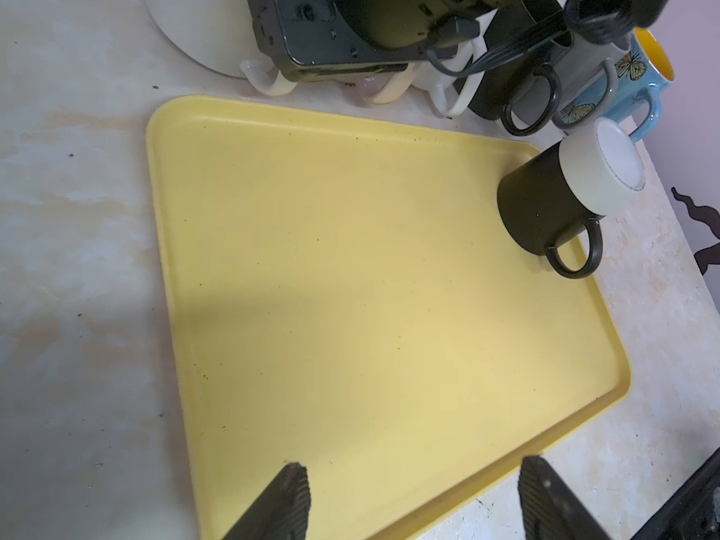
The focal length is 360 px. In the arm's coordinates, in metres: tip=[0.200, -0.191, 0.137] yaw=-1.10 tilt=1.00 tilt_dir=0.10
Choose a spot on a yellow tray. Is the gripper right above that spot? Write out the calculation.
Yellow tray: pixel (390, 351)
Going straight down, the gripper lands at: (293, 473)
Offset right in the image ≈ 0.056 m
Offset up in the image ≈ 0.069 m
Image right, in the arm's axes = (cos(yaw), sin(yaw)) = (cos(-1.10), sin(-1.10)) = (0.454, -0.891)
Image up, in the arm's axes = (-sin(yaw), cos(yaw)) = (0.891, 0.454)
Move = offset right × image right + offset up × image up = 0.056 × (0.454, -0.891) + 0.069 × (0.891, 0.454) = (0.087, -0.019) m
Target = tip + move = (0.200, -0.191) + (0.087, -0.019) = (0.287, -0.210) m
Length of the move = √(0.087² + (-0.019)²) = 0.089 m
Lined up (within 0.02 m)? 0.089 ≥ 0.02, so no
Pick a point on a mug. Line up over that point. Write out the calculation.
Mug: pixel (553, 198)
Going straight down, the gripper lands at: (293, 473)
Offset right in the image ≈ 0.183 m
Offset up in the image ≈ 0.199 m
Image right, in the arm's axes = (cos(yaw), sin(yaw)) = (cos(-1.10), sin(-1.10)) = (0.454, -0.891)
Image up, in the arm's axes = (-sin(yaw), cos(yaw)) = (0.891, 0.454)
Move = offset right × image right + offset up × image up = 0.183 × (0.454, -0.891) + 0.199 × (0.891, 0.454) = (0.260, -0.073) m
Target = tip + move = (0.200, -0.191) + (0.260, -0.073) = (0.460, -0.264) m
Length of the move = √(0.260² + (-0.073)²) = 0.270 m
Lined up already (within 0.02 m)? 0.270 ≥ 0.02, so no
